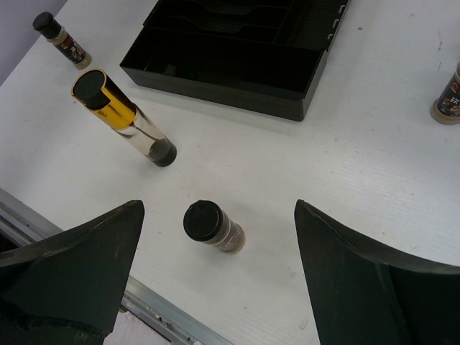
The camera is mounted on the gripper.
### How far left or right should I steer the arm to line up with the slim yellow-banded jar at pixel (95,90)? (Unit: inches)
5.3 to the left

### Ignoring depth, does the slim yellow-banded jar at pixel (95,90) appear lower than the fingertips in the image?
no

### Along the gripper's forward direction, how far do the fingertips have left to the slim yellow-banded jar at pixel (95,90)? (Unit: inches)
6.6

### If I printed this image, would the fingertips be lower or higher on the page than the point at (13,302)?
higher

